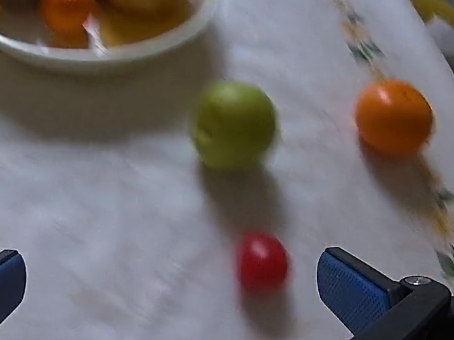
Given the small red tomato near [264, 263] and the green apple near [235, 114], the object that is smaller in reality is the small red tomato.
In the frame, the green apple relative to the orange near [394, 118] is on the left.
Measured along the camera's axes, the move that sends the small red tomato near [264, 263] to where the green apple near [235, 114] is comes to 11 mm left, 75 mm up and 27 mm forward.
